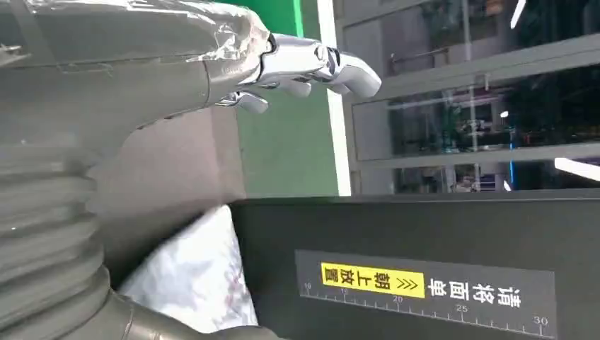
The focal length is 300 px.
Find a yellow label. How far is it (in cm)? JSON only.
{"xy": [396, 282], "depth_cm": 25.4}
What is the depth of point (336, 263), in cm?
27.9
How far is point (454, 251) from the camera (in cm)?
23.1
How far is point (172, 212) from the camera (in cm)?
28.3
